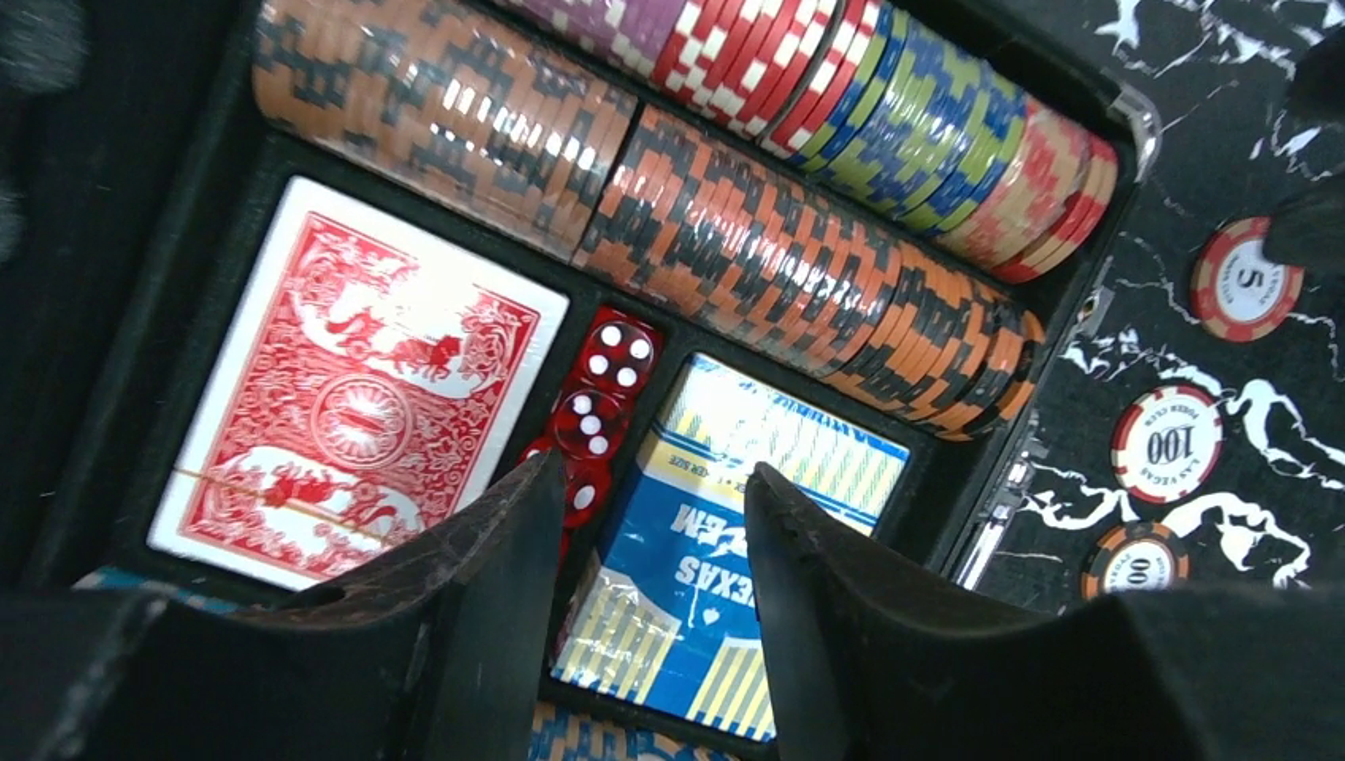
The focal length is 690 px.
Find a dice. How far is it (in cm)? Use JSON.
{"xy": [619, 355], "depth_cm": 16.4}
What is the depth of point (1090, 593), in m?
0.230
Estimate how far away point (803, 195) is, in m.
0.151
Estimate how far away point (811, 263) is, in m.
0.147
